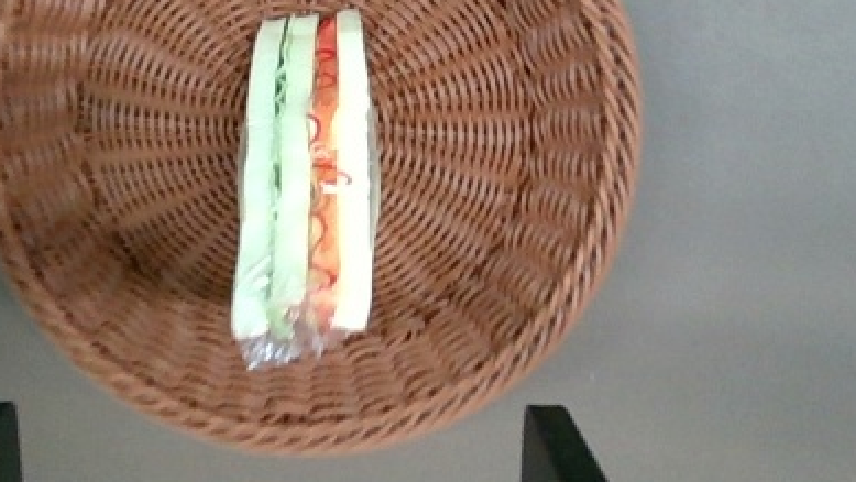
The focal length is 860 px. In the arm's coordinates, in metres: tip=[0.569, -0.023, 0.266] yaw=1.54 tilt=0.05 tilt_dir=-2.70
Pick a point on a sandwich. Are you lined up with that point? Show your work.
Sandwich: at (309, 181)
Where the gripper would land: (317, 234)
Error right in the picture ~ -0.004 m
Error up in the picture ~ 0.018 m
Picture right, in the arm's axes = (cos(yaw), sin(yaw)) = (cos(1.54), sin(1.54)) = (0.031, 1.000)
Picture up, in the arm's axes = (-sin(yaw), cos(yaw)) = (-1.000, 0.031)
Move = error right * picture right + error up * picture up = -0.004 * (0.031, 1.000) + 0.018 * (-1.000, 0.031) = (-0.018, -0.003) m
New position = tip + move = (0.569, -0.023) + (-0.018, -0.003) = (0.551, -0.026) m
Length of the move = sqrt((-0.018)**2 + (-0.003)**2) = 0.018 m
Lined up (within 0.02 m)? 0.018 < 0.02, so yes
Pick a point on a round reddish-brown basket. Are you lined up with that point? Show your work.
Round reddish-brown basket: at (489, 108)
Where the gripper would land: (317, 234)
Error right in the picture ~ 0.078 m
Error up in the picture ~ 0.039 m
Picture right, in the arm's axes = (cos(yaw), sin(yaw)) = (cos(1.54), sin(1.54)) = (0.031, 1.000)
Picture up, in the arm's axes = (-sin(yaw), cos(yaw)) = (-1.000, 0.031)
Move = error right * picture right + error up * picture up = 0.078 * (0.031, 1.000) + 0.039 * (-1.000, 0.031) = (-0.037, 0.079) m
New position = tip + move = (0.569, -0.023) + (-0.037, 0.079) = (0.532, 0.056) m
Length of the move = sqrt((-0.037)**2 + 0.079**2) = 0.087 m
Lined up (within 0.02 m)? 0.087 >= 0.02, so no
